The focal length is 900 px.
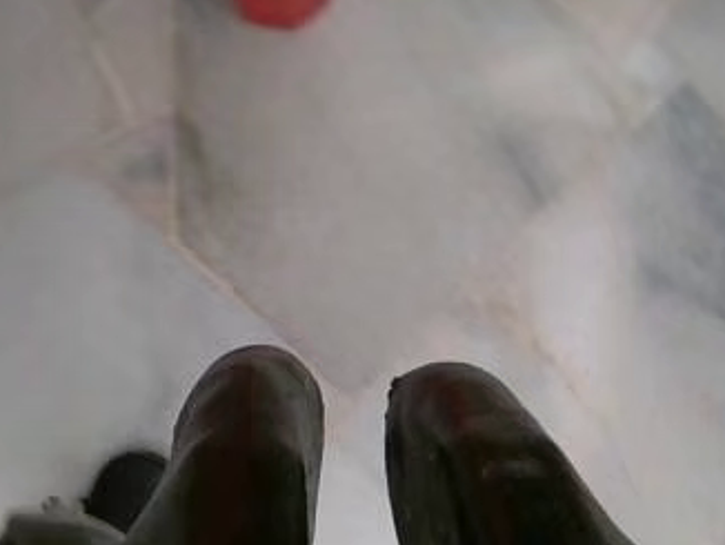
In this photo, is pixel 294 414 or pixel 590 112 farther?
pixel 590 112

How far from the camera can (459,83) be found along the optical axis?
2.095ft

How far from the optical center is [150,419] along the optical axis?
593 millimetres

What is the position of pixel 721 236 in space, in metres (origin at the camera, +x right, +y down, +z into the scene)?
(0.252, -0.024, 0.647)

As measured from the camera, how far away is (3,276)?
1.937 ft

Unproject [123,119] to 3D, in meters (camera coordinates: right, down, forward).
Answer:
(-0.167, -0.106, 0.611)

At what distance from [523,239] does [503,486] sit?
575 millimetres

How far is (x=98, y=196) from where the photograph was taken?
60.4cm

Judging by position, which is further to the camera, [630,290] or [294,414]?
[630,290]

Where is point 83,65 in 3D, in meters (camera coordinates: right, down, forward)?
(-0.195, -0.143, 0.611)

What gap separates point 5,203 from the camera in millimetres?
596

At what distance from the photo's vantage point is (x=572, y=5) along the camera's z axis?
2.141 ft

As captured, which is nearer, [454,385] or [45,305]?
[454,385]

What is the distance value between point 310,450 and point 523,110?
1.913 ft

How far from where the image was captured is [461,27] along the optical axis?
0.64 metres

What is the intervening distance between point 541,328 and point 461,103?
167 millimetres

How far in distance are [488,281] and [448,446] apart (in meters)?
0.56

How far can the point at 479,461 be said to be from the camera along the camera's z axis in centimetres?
7.2

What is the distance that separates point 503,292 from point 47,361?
1.048ft

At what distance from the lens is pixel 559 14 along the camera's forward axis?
65.1 centimetres

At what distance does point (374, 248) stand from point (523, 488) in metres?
0.56
